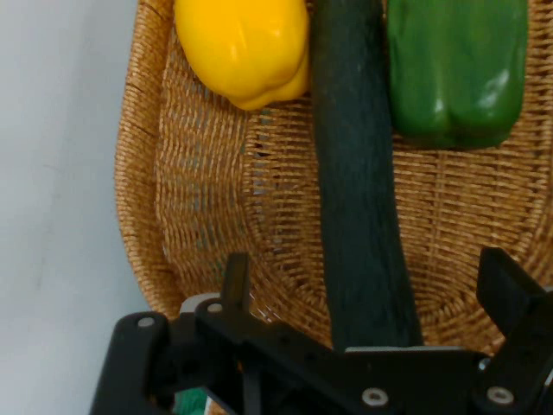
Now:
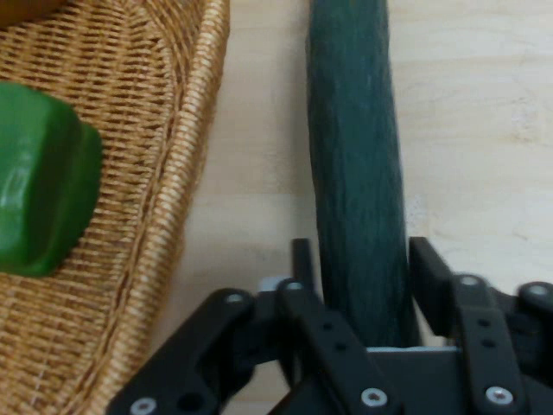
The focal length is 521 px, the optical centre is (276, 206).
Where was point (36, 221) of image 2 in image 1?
[523, 89]
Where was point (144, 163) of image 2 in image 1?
[551, 36]
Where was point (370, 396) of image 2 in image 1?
on the gripper
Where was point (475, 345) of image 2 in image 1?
on the gripper
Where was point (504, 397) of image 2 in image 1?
on the gripper
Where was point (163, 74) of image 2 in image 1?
out of view
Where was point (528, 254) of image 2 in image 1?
out of view
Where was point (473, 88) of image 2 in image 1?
out of view
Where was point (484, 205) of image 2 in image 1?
out of view
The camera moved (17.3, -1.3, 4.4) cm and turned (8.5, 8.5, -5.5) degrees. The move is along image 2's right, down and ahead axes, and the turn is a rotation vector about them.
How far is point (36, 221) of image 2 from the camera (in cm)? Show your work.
In image 1: (523, 89)
Lens distortion: small
Without the rotation = (523, 89) rotated by (-8.5, -8.5, 5.5) degrees = (436, 191)
Parallax in x = 436 - 36 = 400 px
Pixels from centre = 436 - 276 = 160 px
Depth = (focal length * move right - pixels from centre * move ahead) / parallax = (521 * 17.3 - 160 * 4.4) / 400 = (9013.3 - 704) / 400 = 8309.3 / 400 = 20.8 cm
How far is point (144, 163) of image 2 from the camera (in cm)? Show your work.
In image 1: (551, 36)
Lens distortion: small
Without the rotation = (551, 36) rotated by (-8.5, -8.5, 5.5) degrees = (462, 147)
Parallax in x = 462 - 144 = 318 px
Pixels from centre = 462 - 276 = 186 px
Depth = (focal length * move right - pixels from centre * move ahead) / parallax = (521 * 17.3 - 186 * 4.4) / 318 = (9013.3 - 818.4) / 318 = 8194.9 / 318 = 25.8 cm
